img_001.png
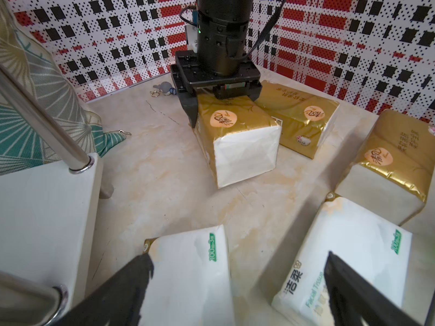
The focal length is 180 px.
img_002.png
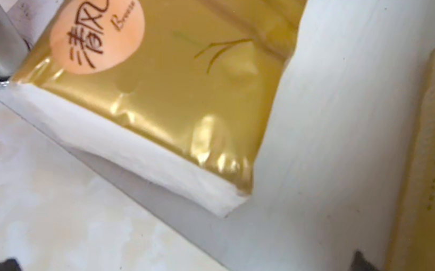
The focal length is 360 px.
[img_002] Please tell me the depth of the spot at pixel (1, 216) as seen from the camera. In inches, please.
8.6 in

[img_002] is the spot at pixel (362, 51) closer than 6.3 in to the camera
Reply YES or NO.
NO

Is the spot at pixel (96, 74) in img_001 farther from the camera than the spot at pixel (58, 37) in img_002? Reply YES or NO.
YES

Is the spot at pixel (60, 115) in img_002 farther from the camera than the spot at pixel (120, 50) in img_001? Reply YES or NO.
NO

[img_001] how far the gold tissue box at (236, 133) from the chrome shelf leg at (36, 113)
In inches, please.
8.1 in

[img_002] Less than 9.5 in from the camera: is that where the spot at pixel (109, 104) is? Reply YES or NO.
YES

